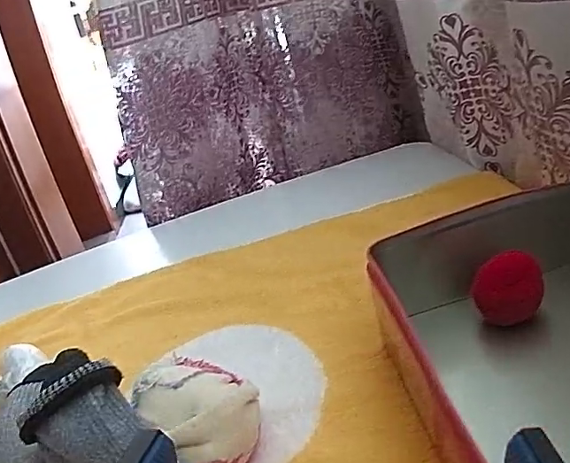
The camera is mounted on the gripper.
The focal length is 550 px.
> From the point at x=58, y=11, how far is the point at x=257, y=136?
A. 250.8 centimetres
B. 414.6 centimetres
A.
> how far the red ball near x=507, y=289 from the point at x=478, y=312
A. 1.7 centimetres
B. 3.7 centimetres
B.
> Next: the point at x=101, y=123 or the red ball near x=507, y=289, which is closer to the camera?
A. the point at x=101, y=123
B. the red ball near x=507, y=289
B.
